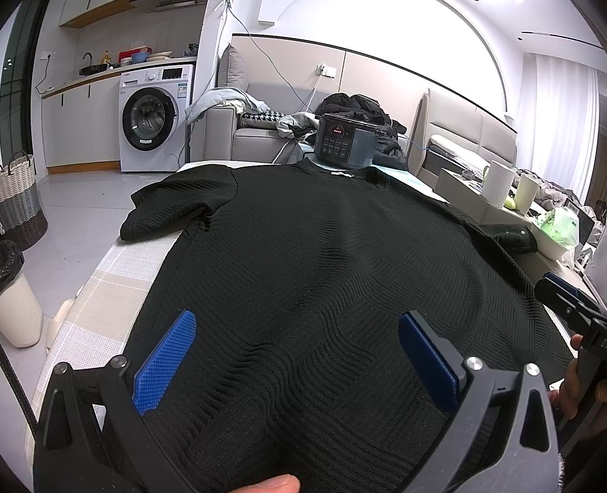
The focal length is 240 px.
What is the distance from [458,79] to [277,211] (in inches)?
143.61

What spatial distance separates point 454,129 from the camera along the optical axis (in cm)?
253.0

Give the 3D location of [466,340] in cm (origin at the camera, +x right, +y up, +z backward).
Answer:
(17.4, -10.1, -20.1)

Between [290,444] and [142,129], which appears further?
[142,129]

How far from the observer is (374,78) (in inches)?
88.72

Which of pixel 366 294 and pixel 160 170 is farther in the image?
pixel 160 170

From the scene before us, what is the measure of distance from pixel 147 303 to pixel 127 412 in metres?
0.19

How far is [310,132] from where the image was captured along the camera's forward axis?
1.62 m

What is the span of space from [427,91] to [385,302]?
128.54 inches

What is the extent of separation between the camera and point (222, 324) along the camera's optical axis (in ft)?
0.69

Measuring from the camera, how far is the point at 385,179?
605mm

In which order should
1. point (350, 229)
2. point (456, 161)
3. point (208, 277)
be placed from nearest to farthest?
point (208, 277) < point (350, 229) < point (456, 161)

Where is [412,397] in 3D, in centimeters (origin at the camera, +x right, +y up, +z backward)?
(9.8, -13.5, -16.9)

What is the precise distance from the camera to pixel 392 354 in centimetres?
20.8

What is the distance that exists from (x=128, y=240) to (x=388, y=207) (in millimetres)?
480

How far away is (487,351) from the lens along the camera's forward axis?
0.618 feet

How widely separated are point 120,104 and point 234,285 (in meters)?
2.48

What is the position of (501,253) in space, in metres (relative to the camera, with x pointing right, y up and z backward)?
(0.349, -0.013, -0.321)

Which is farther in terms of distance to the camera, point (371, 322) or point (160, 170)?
point (160, 170)

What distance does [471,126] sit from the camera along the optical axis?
2.51m

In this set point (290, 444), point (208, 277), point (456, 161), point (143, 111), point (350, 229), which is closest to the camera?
point (290, 444)

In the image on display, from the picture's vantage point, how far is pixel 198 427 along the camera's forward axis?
126 millimetres

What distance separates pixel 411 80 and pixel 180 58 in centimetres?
258.3
